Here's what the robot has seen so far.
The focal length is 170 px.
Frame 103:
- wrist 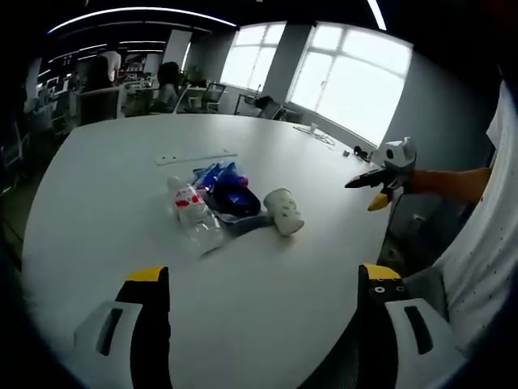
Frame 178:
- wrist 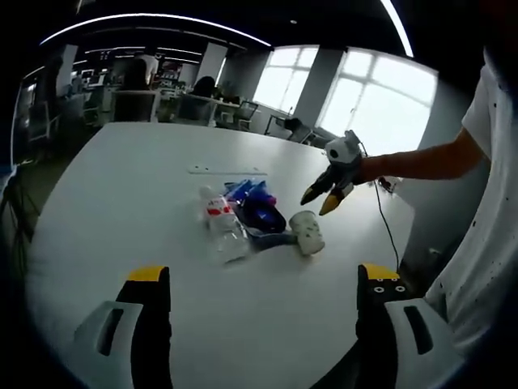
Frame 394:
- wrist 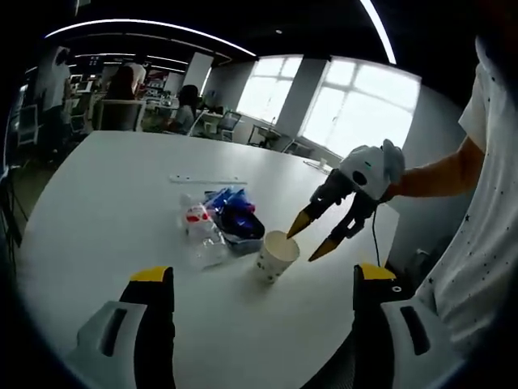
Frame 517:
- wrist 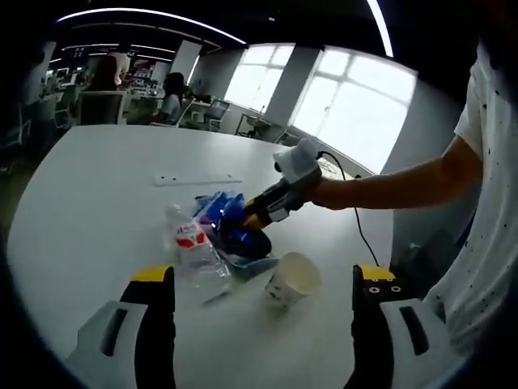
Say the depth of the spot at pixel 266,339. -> ~17.5 centimetres
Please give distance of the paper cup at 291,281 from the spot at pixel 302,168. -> ~17.6 centimetres
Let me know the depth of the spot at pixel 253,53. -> ~328.6 centimetres
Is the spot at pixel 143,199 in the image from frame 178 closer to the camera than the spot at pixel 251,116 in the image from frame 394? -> yes
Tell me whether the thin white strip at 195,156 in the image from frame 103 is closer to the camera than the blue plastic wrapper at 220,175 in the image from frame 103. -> no
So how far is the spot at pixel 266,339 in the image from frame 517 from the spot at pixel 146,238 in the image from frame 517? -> ~25.1 centimetres
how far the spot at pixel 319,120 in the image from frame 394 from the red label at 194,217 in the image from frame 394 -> ~291.2 centimetres
